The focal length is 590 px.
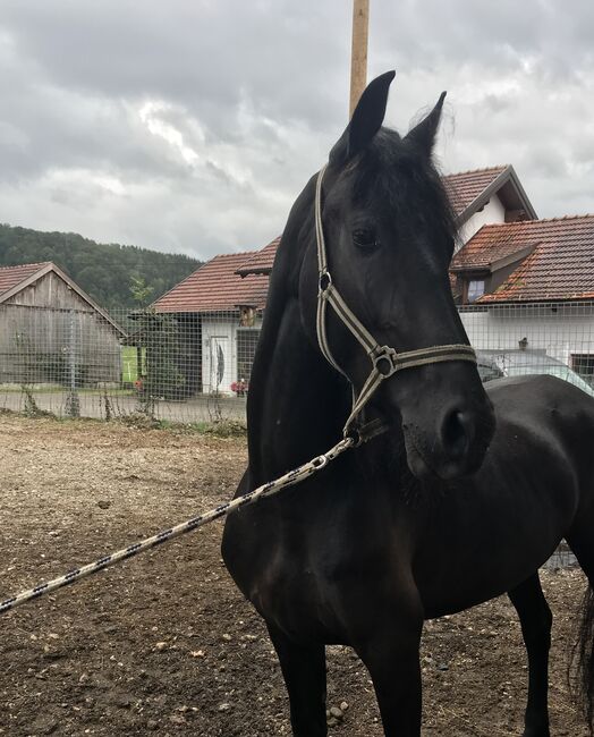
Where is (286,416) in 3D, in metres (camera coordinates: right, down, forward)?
(-0.03, 0.14, 1.70)

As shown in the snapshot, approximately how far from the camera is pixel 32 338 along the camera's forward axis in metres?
12.6

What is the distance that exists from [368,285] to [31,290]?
26293 millimetres

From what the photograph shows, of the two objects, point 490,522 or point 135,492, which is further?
point 135,492

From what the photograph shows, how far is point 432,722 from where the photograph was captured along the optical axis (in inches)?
105

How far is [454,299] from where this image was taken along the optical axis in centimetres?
138

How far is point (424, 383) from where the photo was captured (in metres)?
1.25

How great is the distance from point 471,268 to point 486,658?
2370mm

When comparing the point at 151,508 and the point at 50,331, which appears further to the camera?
the point at 50,331

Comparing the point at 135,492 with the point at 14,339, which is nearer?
the point at 135,492

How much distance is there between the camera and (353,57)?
571 centimetres

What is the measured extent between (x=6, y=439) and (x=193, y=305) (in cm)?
1117

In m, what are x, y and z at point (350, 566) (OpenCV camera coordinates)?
(0.14, 0.52, 1.55)

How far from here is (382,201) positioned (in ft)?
4.41

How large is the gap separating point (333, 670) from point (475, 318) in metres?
7.40

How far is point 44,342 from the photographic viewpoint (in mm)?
12492

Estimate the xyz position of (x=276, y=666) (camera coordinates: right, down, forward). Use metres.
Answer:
(-0.11, 1.55, 3.09)

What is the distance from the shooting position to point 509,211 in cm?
1797

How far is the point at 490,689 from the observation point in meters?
2.95

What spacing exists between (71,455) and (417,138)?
7.56m

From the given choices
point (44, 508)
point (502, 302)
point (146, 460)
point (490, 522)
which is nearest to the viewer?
point (490, 522)

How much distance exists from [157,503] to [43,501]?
3.63ft

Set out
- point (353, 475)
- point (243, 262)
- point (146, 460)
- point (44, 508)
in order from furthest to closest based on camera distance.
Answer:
point (243, 262), point (146, 460), point (44, 508), point (353, 475)
